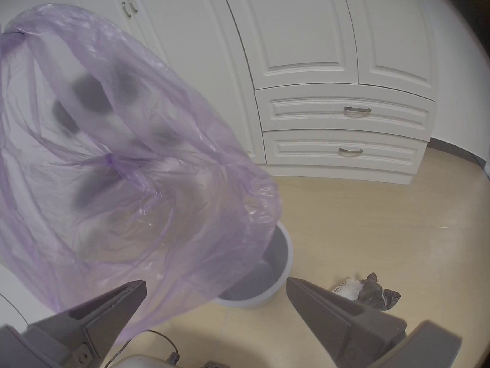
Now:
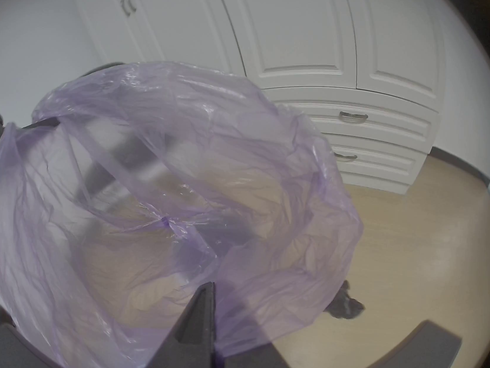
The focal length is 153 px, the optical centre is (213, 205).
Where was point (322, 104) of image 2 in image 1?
[326, 100]
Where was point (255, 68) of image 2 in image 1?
[259, 67]
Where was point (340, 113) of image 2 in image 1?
[345, 108]
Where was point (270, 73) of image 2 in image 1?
[274, 71]
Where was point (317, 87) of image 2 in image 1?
[321, 83]
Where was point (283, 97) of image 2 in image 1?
[288, 95]
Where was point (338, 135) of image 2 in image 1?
[344, 130]
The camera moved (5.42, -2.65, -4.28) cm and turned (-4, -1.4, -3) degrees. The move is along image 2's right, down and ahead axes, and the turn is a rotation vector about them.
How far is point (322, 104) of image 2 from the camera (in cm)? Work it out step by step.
Match in image 1: (326, 100)
Lens distortion: too large to triangulate
Estimated depth ≈ 41.9 cm
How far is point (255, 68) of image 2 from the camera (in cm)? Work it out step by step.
Match in image 1: (259, 67)
Lens distortion: too large to triangulate
Estimated depth ≈ 43.2 cm
